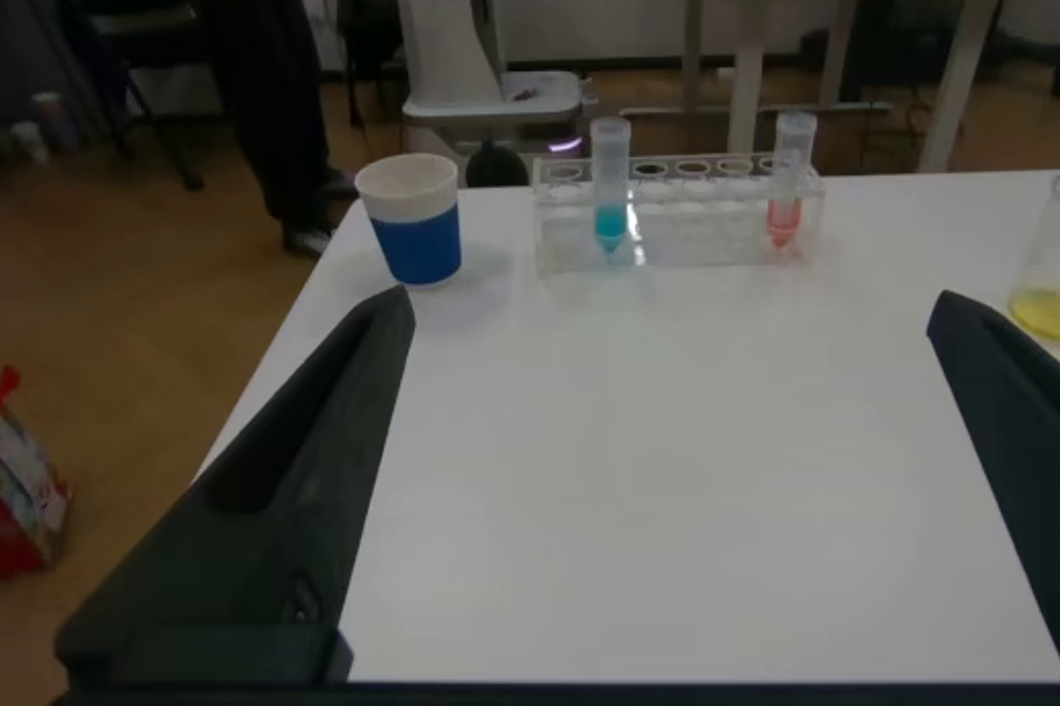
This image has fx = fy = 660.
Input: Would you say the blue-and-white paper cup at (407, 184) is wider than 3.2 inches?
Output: No.
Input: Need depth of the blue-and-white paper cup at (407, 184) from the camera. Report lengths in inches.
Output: It's 20.8 inches away.
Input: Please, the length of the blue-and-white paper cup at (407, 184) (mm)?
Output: Probably 102 millimeters.
